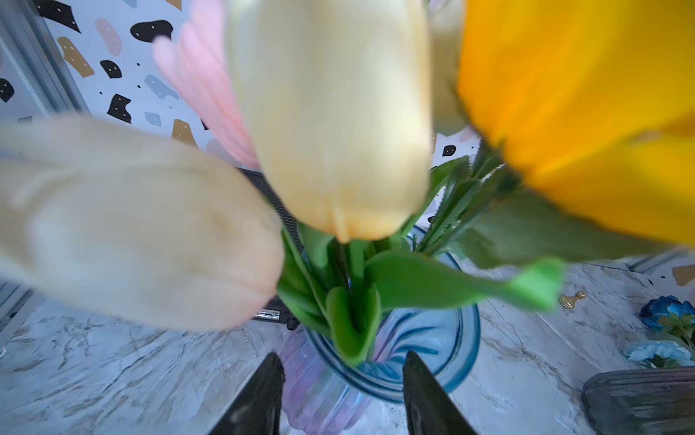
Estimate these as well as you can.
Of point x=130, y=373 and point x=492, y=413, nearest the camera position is point x=130, y=373.
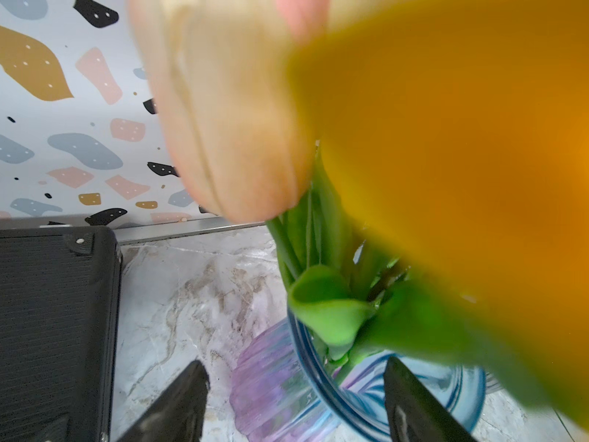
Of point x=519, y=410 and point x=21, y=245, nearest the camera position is point x=21, y=245.
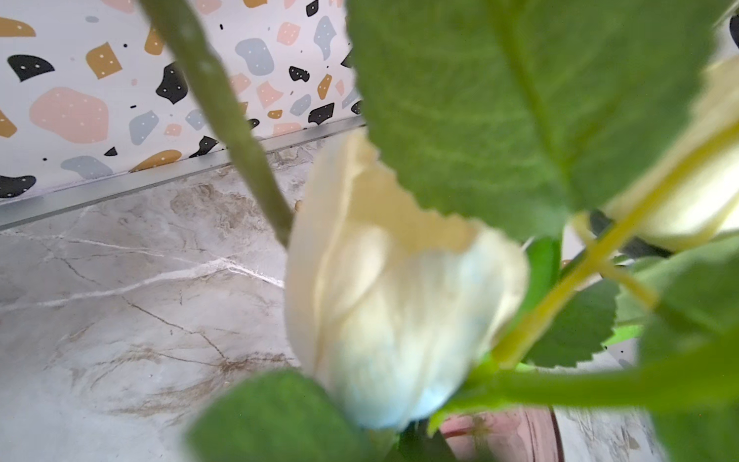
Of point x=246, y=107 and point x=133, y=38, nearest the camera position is point x=133, y=38.
